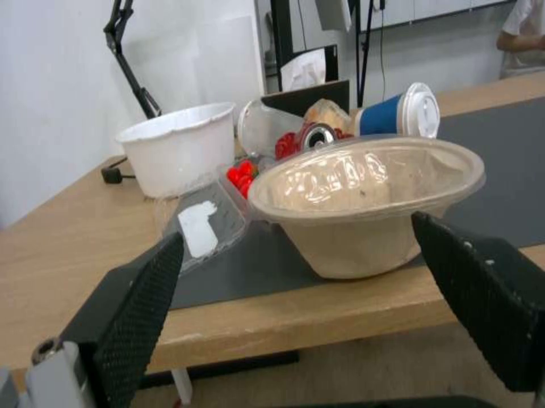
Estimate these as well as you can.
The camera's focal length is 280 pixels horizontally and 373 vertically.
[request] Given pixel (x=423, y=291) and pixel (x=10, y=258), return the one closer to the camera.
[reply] Pixel (x=423, y=291).
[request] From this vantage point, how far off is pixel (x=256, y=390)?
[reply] ~39.7 in.
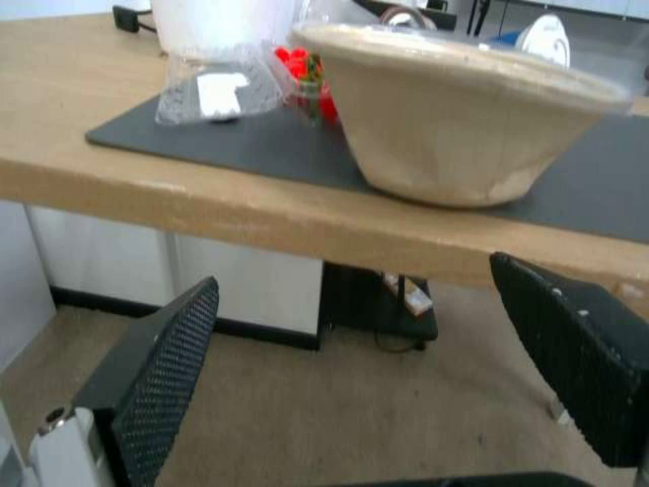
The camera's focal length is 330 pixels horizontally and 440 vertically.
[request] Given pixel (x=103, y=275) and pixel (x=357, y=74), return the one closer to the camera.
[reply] Pixel (x=357, y=74).
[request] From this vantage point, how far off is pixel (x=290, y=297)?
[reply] ~39.9 in.
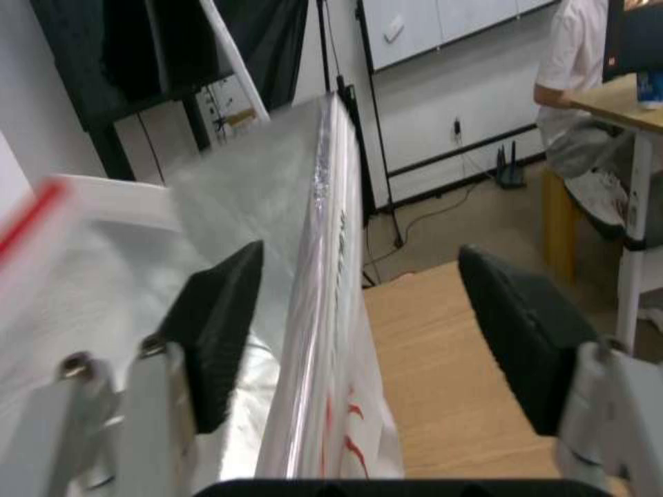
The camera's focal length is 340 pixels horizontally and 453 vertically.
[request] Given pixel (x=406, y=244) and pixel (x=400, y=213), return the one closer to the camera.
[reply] Pixel (x=406, y=244).
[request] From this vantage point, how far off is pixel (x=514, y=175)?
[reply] ~101.1 in.
